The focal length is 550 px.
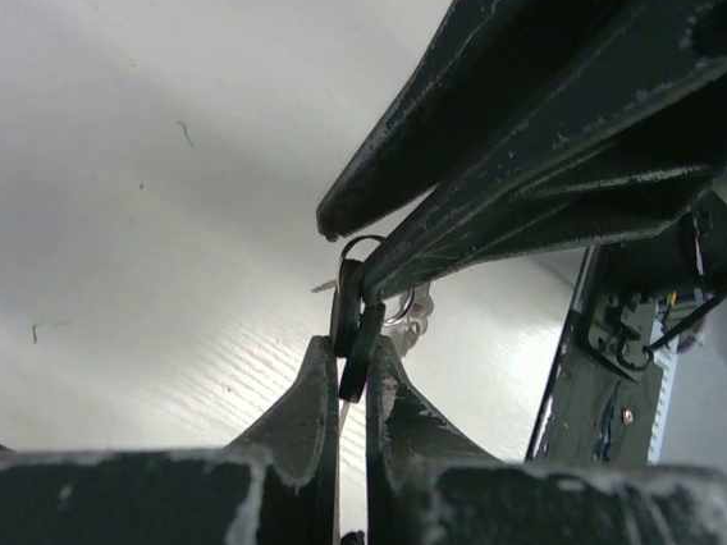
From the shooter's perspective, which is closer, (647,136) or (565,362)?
(647,136)

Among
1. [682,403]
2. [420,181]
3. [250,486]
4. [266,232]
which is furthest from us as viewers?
[682,403]

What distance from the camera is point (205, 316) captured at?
30.5 cm

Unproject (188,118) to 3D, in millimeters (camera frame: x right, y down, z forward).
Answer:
(-103, -91, 326)

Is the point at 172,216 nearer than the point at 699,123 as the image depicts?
No

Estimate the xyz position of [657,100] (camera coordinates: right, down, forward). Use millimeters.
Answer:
(46, -27, 85)

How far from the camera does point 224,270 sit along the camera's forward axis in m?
0.316

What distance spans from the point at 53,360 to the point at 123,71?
165mm

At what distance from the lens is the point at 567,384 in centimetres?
42.4

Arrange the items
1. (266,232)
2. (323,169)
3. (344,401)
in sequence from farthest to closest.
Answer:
(323,169), (266,232), (344,401)

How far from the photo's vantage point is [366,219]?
129 mm

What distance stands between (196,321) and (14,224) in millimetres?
100

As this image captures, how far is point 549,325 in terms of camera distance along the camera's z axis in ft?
1.413

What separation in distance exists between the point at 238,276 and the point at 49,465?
29.1 centimetres

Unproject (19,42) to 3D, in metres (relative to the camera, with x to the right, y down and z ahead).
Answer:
(-0.182, -0.122, 0.290)

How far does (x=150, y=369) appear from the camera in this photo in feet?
0.937

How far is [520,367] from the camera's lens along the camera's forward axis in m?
0.406

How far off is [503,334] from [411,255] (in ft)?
1.019

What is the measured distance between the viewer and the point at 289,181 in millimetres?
350

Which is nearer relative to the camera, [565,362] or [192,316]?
[192,316]

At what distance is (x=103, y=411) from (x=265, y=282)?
11.0 cm

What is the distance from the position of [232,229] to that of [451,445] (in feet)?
0.874

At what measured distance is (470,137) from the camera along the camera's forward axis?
12.2 cm
